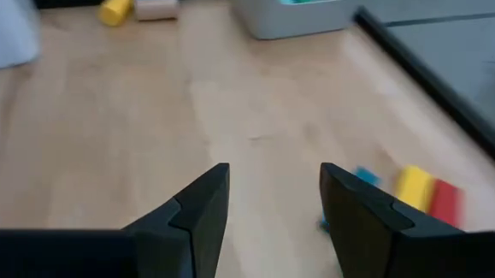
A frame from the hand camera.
- What's the lateral misalignment of the yellow bar @ [415, 184] relative to the jaws? (Unit: cm) Tell me briefly.
- 14.5 cm to the right, approximately.
- Robot, how far forward along the tool axis is the yellow bar @ [415, 184] from your fingertips? (Unit: cm) Tell me briefly.
- 13.0 cm.
- What vertical offset, in the gripper frame, lies between the yellow bar @ [415, 184] and the gripper's approach axis? (Unit: cm) Tell me briefly.
- Target offset 8.9 cm down.
